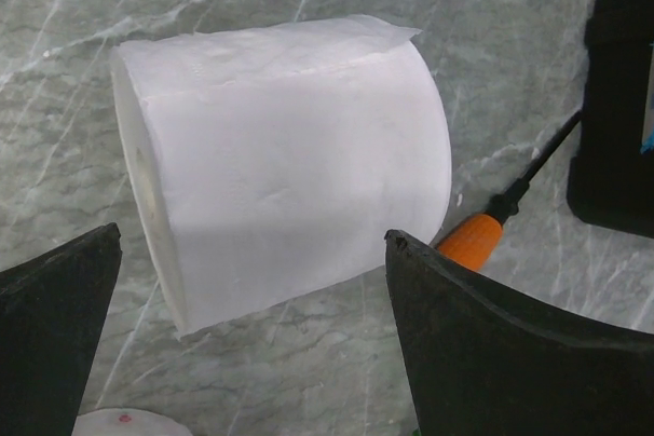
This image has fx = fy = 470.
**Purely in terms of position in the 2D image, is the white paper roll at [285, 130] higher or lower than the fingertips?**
higher

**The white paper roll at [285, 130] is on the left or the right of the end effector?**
right

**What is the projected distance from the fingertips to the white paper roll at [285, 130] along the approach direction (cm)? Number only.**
2.1

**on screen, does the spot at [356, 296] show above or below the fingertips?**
below

